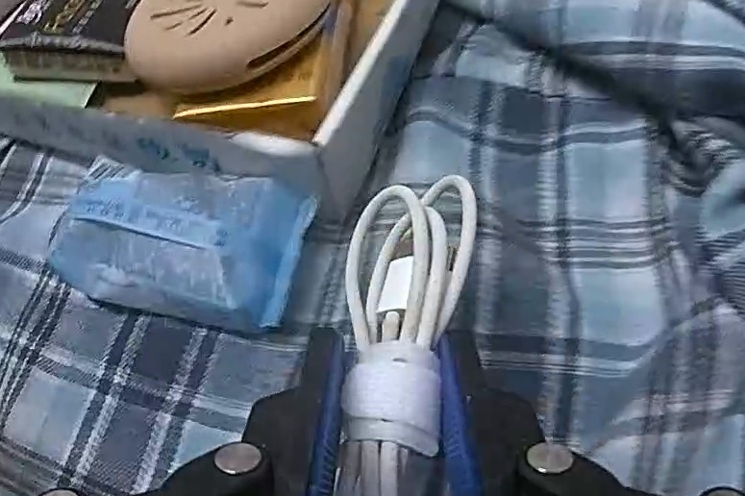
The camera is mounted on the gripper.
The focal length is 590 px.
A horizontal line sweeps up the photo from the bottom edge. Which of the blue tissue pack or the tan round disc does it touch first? the blue tissue pack
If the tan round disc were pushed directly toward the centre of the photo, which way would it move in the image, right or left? right
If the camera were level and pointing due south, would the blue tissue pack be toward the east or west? east
